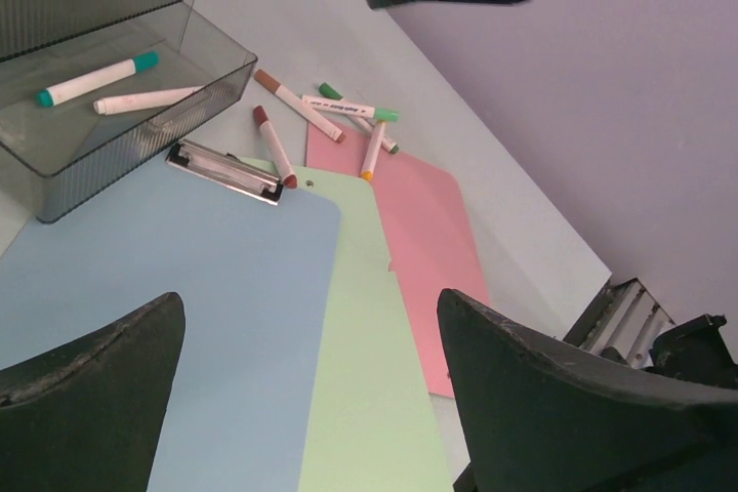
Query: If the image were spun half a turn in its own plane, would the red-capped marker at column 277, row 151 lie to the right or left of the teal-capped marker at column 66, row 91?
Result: Left.
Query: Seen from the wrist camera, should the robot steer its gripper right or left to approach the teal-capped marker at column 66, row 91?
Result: Left.
